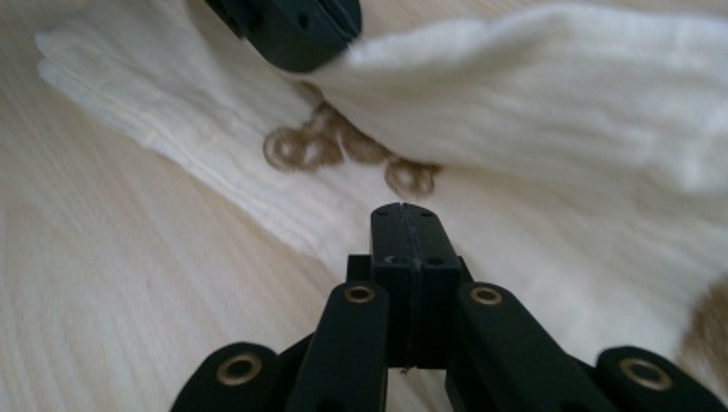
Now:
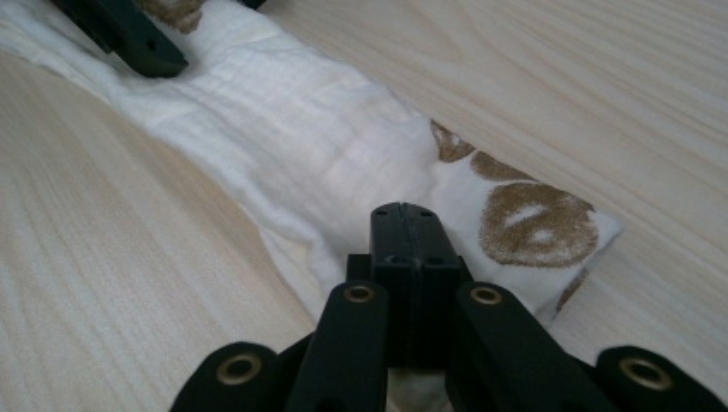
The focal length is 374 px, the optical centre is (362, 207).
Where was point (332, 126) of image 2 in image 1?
hidden
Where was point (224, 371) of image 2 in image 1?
on the gripper
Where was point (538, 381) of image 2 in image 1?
on the gripper
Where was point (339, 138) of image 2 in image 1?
hidden
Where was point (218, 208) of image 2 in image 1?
hidden
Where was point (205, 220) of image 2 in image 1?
hidden
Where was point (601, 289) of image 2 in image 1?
out of view
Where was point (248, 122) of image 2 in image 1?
hidden
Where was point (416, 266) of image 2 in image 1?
on the gripper
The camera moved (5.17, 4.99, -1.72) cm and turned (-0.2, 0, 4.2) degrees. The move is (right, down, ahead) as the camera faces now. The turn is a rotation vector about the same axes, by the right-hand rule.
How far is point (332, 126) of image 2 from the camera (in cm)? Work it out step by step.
In image 1: hidden, so can't triangulate
Estimated depth ≈ 11.4 cm
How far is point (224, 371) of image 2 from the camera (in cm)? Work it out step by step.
In image 1: it moves with the camera, so can't triangulate
Estimated depth ≈ 5.6 cm
